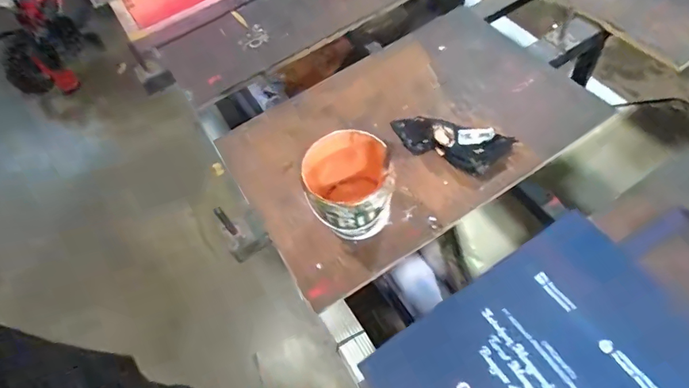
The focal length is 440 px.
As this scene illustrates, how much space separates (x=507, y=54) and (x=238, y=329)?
116.1 centimetres

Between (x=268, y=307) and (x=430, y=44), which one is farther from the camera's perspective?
(x=268, y=307)

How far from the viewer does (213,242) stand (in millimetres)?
1938

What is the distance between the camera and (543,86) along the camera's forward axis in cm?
81.0

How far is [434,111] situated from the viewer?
81.0cm

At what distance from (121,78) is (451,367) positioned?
80.72 inches

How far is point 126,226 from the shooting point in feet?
6.496

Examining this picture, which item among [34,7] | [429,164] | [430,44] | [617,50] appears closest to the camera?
[429,164]

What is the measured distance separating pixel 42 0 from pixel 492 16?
230.2 centimetres

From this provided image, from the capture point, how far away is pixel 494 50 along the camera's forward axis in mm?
853

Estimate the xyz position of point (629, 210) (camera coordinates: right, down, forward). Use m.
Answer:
(0.450, 0.027, 0.687)

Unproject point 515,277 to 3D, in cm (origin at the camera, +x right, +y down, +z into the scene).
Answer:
(23.9, 11.6, 61.1)

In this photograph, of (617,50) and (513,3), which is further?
(617,50)

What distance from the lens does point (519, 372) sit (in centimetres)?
55.1

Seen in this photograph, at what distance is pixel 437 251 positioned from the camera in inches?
50.38

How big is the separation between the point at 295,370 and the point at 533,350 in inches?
40.01

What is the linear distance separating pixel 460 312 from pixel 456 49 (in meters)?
0.527

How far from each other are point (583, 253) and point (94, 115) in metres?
2.290

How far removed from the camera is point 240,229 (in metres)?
0.752

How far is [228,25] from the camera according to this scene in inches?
42.61

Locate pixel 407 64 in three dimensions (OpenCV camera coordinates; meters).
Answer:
(0.123, -0.251, 0.844)

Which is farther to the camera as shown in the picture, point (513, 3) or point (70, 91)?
point (70, 91)

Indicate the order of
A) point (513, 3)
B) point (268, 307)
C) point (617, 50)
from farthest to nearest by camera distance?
point (617, 50)
point (268, 307)
point (513, 3)
